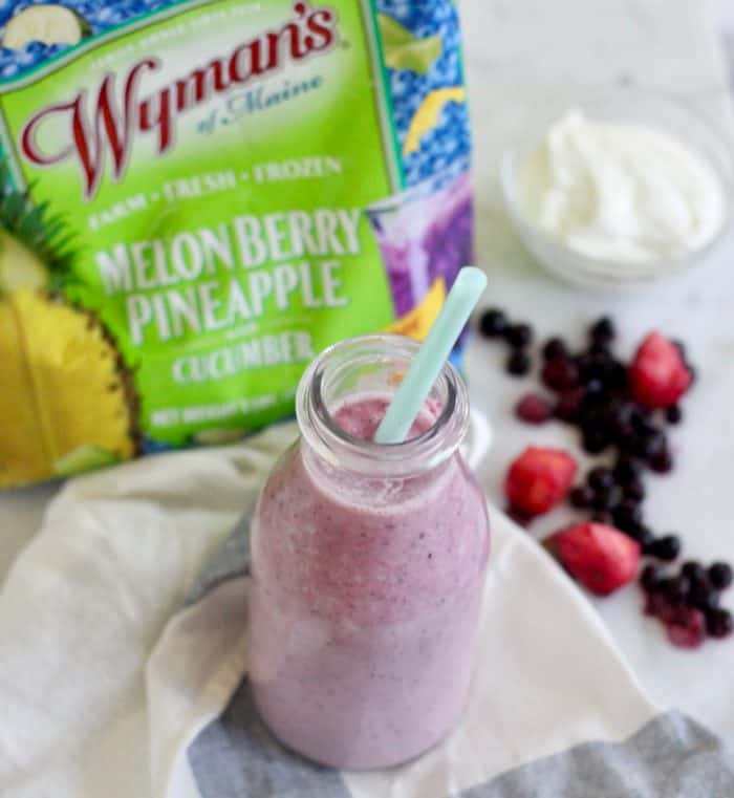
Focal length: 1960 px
### the light blue straw vs the white yogurt, which is further away
the white yogurt

### What depth does the camera see the spot at (x=203, y=253) at? Round it.
66 centimetres

### I want to know how far the bottle lip ring is from the camera. Round it.
52 centimetres

### From where this photo was taken, how far away is the glass milk bottle? Round it.
54 centimetres

### depth of the spot at (x=204, y=55)
Round it.
62 centimetres

### Is the separation between the spot at (x=128, y=638) and the camera under 30 centimetres?
nope

### What's the straight distance from the bottle lip ring at (x=371, y=451) over to the white yogurt at (x=621, y=192)? Round it.
28 centimetres

### Estimate the distance between the camera and the spot at (x=685, y=66). Round it.
88 centimetres

